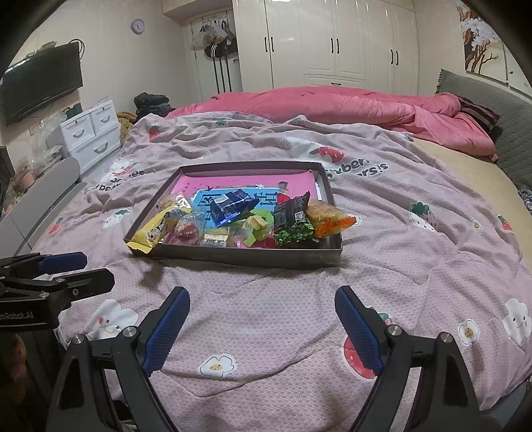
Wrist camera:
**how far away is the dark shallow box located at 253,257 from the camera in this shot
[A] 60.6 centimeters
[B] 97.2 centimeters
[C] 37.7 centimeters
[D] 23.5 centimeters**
[D] 23.5 centimeters

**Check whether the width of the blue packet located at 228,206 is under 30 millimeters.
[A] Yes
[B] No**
[B] No

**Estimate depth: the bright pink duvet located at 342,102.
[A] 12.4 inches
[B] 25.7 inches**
[B] 25.7 inches

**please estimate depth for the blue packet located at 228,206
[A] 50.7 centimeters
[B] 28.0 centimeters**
[B] 28.0 centimeters

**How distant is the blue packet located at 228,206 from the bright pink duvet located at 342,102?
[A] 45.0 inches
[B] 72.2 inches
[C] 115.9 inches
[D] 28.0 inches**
[D] 28.0 inches

